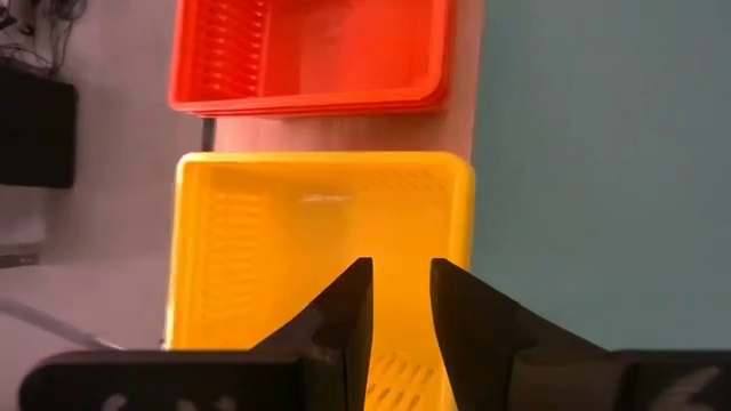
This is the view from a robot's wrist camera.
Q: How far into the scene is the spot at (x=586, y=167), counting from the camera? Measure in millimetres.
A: Roughly 331 millimetres.
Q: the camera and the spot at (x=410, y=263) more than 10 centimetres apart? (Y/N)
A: Y.
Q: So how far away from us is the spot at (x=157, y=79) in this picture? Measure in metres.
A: The spot at (x=157, y=79) sits about 1.426 metres away.
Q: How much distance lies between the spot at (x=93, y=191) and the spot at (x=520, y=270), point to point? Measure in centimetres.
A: Roughly 175.4 centimetres.
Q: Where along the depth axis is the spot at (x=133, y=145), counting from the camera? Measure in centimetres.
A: I'd estimate 144.9 centimetres.
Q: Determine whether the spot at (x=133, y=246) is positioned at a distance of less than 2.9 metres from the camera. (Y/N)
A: Y.
